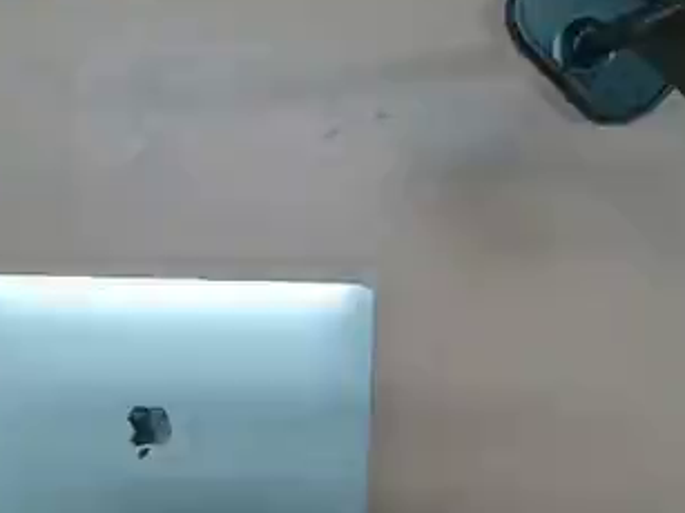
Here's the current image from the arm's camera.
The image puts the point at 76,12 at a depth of 57.2 cm.
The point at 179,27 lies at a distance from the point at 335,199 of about 15.6 cm.
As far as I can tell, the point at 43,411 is 57.4 cm from the camera.
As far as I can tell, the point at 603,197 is 62.5 cm from the camera.
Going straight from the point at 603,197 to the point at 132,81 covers 33.3 cm.
